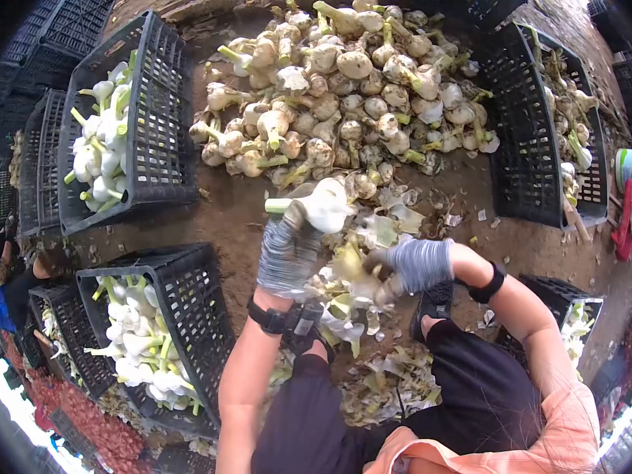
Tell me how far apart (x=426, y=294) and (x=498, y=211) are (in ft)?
0.948

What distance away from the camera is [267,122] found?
38.0 centimetres

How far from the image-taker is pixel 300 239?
33.3 centimetres

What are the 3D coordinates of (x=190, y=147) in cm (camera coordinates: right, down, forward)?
(-29.8, -21.1, 49.0)

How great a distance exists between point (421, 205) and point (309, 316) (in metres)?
0.345

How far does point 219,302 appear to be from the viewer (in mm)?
545

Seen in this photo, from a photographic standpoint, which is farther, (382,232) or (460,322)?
(460,322)

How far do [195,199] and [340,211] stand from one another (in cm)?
36.8

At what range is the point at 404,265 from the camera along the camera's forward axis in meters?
0.299

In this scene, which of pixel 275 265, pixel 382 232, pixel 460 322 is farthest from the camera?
pixel 460 322

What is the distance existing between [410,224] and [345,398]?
0.500m

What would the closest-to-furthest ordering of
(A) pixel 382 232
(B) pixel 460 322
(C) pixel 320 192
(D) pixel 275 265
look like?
(C) pixel 320 192 < (D) pixel 275 265 < (A) pixel 382 232 < (B) pixel 460 322

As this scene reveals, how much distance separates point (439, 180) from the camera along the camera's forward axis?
1.583 feet

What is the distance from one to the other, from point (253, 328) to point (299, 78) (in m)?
0.394

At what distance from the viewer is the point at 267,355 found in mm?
312

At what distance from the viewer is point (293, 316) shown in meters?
0.331

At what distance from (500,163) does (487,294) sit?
0.373 m

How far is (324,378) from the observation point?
0.355 metres

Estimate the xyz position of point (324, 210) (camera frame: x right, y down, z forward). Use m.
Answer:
(0.009, -0.028, 0.261)

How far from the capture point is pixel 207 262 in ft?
1.688

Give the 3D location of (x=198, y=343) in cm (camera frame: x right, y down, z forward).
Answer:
(-24.1, 21.5, 41.9)

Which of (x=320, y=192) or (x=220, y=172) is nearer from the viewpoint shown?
(x=320, y=192)
